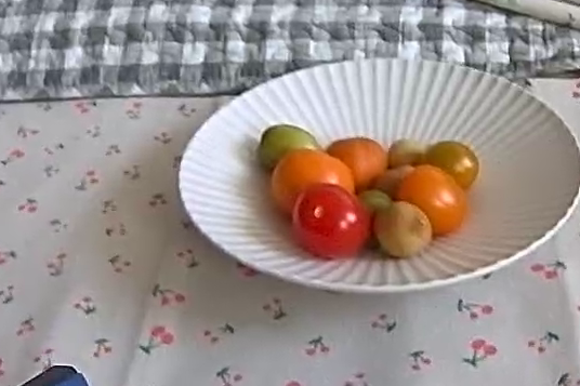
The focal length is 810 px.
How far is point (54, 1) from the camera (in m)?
0.610
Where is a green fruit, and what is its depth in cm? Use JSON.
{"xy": [278, 140], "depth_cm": 45.6}
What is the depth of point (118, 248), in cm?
44.8
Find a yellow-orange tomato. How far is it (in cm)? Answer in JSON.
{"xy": [363, 155], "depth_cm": 45.4}
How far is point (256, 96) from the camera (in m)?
0.501
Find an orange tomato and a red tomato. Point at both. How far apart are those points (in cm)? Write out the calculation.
Orange tomato: pixel (429, 188), depth: about 41.6 cm
Red tomato: pixel (332, 228), depth: about 38.7 cm
Gap across the image: about 5.2 cm
Depth gap = 41.6 - 38.7 = 2.9 cm
Total distance = sqrt(gap across the image^2 + depth gap^2) = sqrt(5.2^2 + 2.9^2) = 6.0 cm
